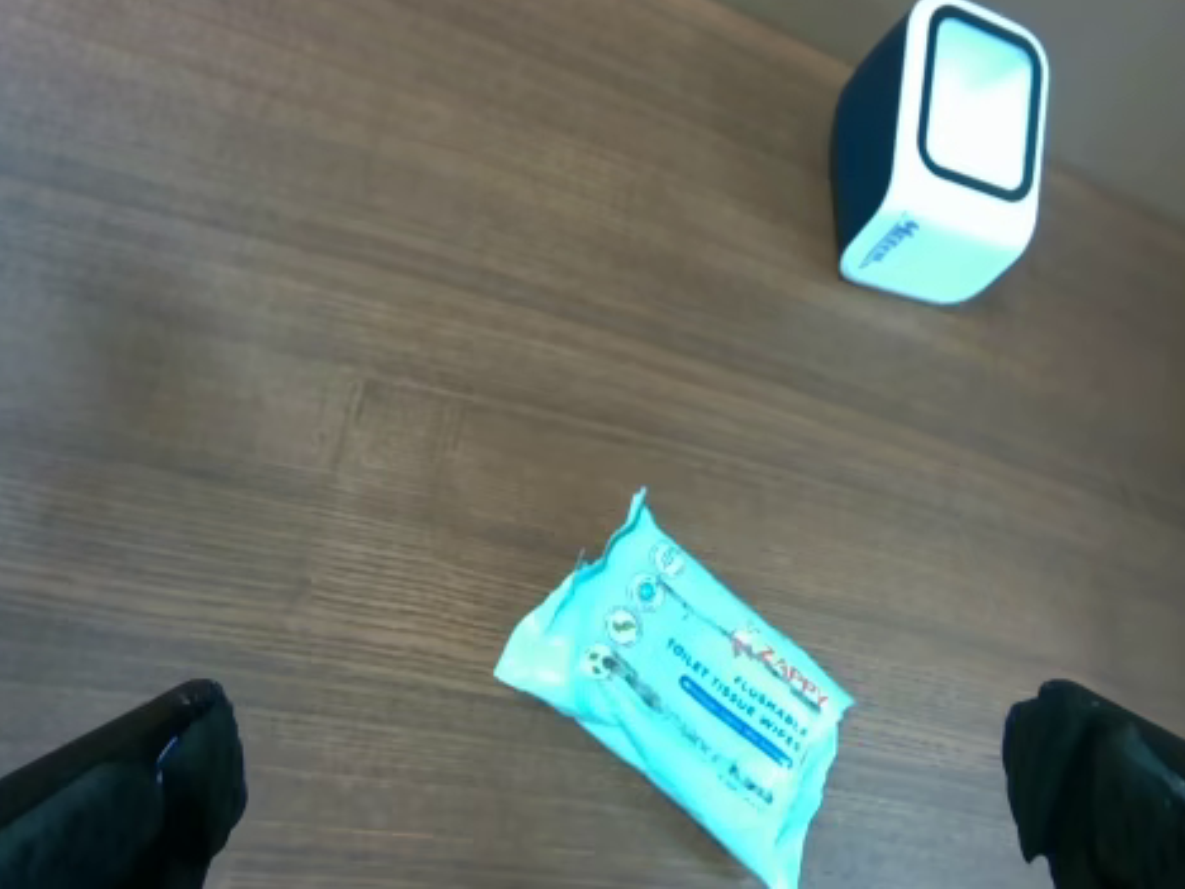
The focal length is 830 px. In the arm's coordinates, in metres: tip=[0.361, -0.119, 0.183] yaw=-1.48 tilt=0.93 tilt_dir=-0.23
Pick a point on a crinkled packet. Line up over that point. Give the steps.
Crinkled packet: at (649, 657)
Spot straight below the gripper: (392, 765)
Error right in the picture ≈ 0.077 m
Error up in the picture ≈ 0.036 m
Picture right, in the arm's axes = (cos(yaw), sin(yaw)) = (cos(-1.48), sin(-1.48)) = (0.091, -0.996)
Picture up, in the arm's axes = (-sin(yaw), cos(yaw)) = (0.996, 0.091)
Move = error right × picture right + error up × picture up = 0.077 × (0.091, -0.996) + 0.036 × (0.996, 0.091) = (0.043, -0.073) m
Goal = tip + move = (0.361, -0.119) + (0.043, -0.073) = (0.404, -0.192) m
Distance to move = √(0.043² + (-0.073)²) = 0.085 m
Lined up before moving (within 0.02 m)? 0.085 ≥ 0.02, so no
